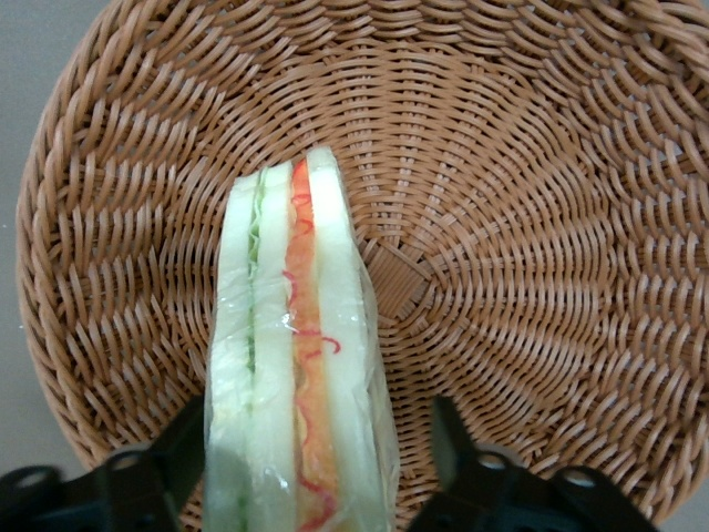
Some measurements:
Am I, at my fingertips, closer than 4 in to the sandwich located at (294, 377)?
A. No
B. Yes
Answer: B. Yes
